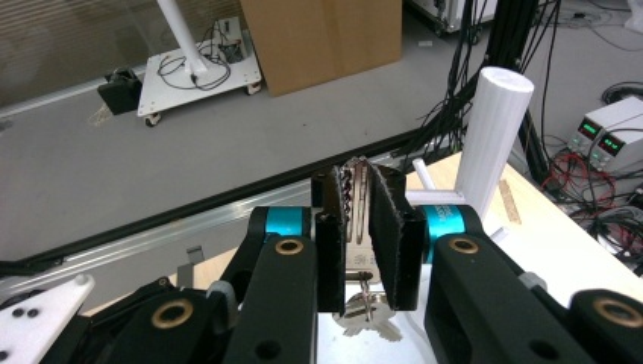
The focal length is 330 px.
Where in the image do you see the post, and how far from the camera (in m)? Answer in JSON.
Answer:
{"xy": [490, 137], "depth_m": 0.134}

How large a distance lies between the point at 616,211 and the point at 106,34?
8.583 feet

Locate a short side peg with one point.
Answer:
(425, 173)

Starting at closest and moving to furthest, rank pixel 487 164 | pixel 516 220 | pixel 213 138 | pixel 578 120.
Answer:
pixel 487 164, pixel 516 220, pixel 578 120, pixel 213 138

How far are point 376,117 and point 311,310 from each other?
1540mm

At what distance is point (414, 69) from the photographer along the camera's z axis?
1.75 meters

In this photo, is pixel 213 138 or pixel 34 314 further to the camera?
pixel 213 138

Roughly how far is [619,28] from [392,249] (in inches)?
92.97

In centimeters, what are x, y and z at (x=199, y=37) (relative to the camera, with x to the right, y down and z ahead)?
(-76.9, -91.2, 207.1)

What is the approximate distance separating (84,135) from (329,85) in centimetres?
140.0

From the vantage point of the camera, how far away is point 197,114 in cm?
178.8

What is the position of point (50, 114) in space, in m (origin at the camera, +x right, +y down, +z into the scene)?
(-1.693, -0.420, 2.047)

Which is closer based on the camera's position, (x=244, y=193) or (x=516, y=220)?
(x=516, y=220)

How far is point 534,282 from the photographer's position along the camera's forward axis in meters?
0.07

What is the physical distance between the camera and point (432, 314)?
0.241ft

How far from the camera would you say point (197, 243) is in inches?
48.04

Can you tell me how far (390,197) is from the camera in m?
0.09

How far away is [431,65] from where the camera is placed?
5.750 feet

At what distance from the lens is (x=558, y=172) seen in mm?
1154
